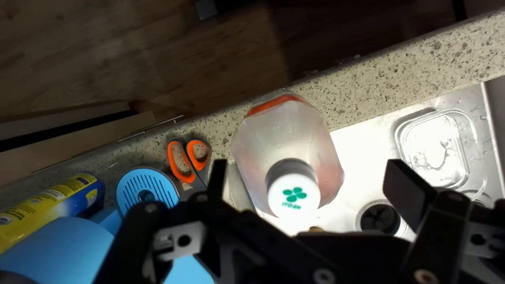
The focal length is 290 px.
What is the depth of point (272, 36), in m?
1.195
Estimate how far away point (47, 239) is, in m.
0.256
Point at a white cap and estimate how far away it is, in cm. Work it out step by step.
Position in the image: (293, 193)
Opposite edges: (291, 159), (295, 214)
Size in the image = sqrt((295 - 291)^2 + (214 - 159)^2) = 55 px
Real size ≈ 3.1 cm
Distance = focal length * real size / size in the image = 290 * 3.1 / 55 = 16.3 cm
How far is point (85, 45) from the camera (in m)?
1.245
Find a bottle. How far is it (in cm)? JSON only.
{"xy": [283, 148], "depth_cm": 18.8}
